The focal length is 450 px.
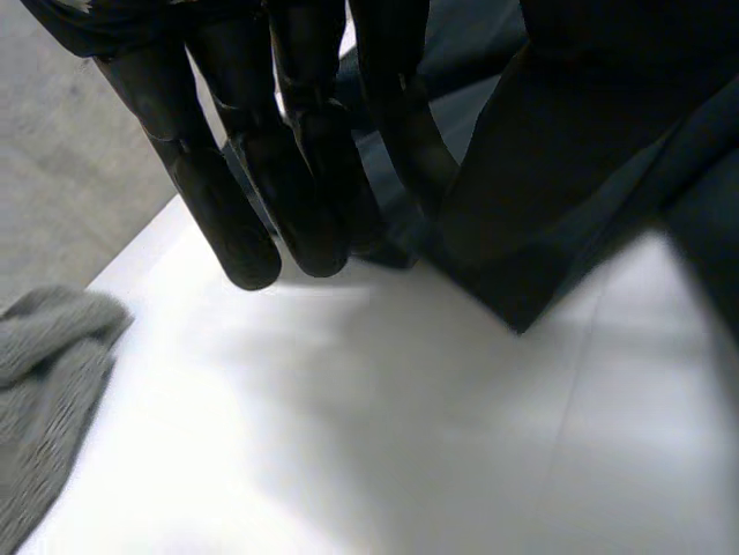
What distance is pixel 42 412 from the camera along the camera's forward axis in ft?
0.75

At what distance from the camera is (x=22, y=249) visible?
0.47 metres

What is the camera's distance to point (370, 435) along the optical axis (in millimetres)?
135

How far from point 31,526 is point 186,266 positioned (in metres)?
0.19

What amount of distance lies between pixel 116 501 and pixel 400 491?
0.435ft

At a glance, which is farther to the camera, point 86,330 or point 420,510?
point 86,330

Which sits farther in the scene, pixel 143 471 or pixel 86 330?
pixel 86 330

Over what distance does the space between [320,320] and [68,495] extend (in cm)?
14.2

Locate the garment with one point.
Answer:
(555,195)

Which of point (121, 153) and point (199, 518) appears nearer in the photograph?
point (199, 518)

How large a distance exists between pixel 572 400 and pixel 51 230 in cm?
55.4

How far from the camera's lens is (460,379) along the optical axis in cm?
13.1

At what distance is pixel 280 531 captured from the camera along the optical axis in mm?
129

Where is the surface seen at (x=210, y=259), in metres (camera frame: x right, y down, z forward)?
(-0.114, -0.016, 0.321)

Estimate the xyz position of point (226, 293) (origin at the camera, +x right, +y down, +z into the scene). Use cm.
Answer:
(-8.4, 0.7, 26.4)

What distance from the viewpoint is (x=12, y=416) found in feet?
0.72

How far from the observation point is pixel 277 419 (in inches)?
6.38

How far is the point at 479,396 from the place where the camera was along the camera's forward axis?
124mm
